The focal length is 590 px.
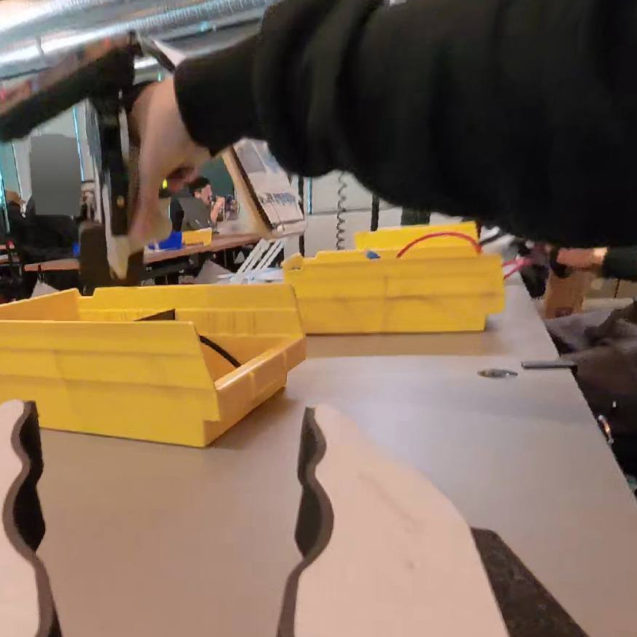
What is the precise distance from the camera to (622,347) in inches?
46.75

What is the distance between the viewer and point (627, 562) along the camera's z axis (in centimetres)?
30.8

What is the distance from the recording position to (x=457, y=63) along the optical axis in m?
0.41

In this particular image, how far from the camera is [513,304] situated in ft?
3.56

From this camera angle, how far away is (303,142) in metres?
0.47

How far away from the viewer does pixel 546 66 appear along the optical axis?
1.303 ft

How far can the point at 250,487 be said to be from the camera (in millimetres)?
381

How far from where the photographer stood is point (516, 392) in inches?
23.13

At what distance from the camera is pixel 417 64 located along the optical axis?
1.375 feet
